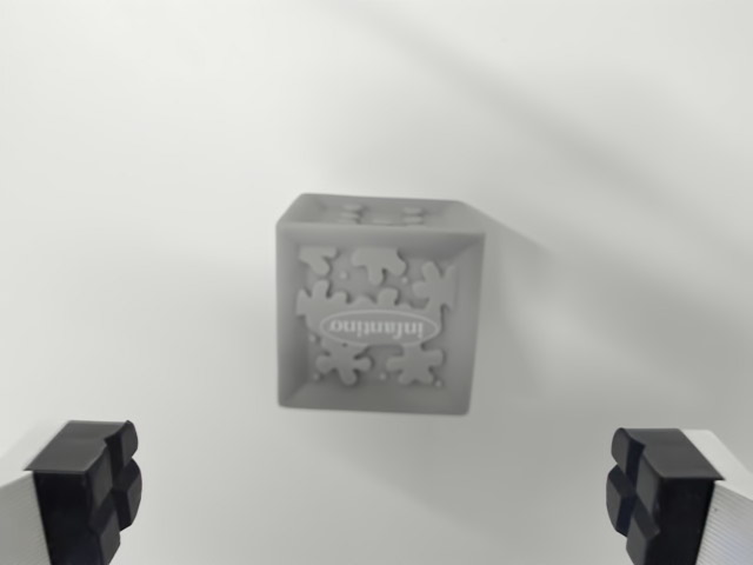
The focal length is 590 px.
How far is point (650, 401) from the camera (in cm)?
22.0
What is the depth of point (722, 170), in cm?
19.7
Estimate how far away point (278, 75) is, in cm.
18.9
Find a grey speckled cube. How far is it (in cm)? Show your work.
Pixel: (380, 273)
Edge pixels: (278, 299), (478, 309)
Size in pixels = √((478 - 278)² + (309 - 299)²) = 200 px
Actual size ≈ 5.4 cm
Depth = focal length · actual size / size in pixels = 590 · 5.4 / 200 = 15.9 cm
